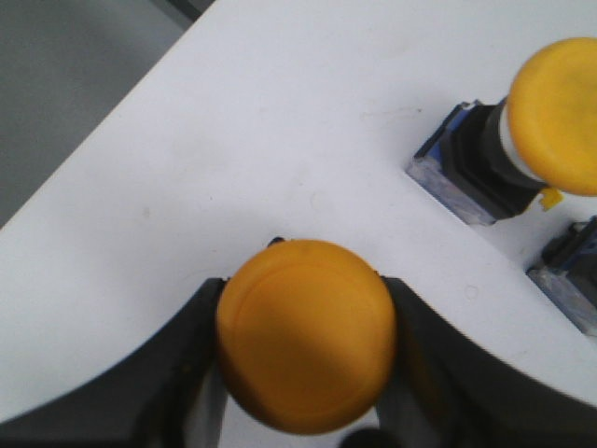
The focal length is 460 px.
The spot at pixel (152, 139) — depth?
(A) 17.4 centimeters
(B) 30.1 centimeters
A
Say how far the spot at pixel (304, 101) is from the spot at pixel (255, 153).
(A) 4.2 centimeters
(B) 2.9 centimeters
B
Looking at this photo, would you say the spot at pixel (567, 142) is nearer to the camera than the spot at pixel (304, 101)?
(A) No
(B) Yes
B
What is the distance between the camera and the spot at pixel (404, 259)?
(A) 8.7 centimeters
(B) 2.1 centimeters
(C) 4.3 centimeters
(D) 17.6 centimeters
D
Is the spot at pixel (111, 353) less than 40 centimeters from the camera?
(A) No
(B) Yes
B
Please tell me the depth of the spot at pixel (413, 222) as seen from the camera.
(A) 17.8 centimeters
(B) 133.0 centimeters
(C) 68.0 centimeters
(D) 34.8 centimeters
A
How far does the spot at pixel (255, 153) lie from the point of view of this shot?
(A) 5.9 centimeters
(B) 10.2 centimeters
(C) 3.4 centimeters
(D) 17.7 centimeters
D
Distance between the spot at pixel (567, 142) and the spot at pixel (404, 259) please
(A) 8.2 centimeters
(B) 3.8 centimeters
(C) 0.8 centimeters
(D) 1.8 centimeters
A
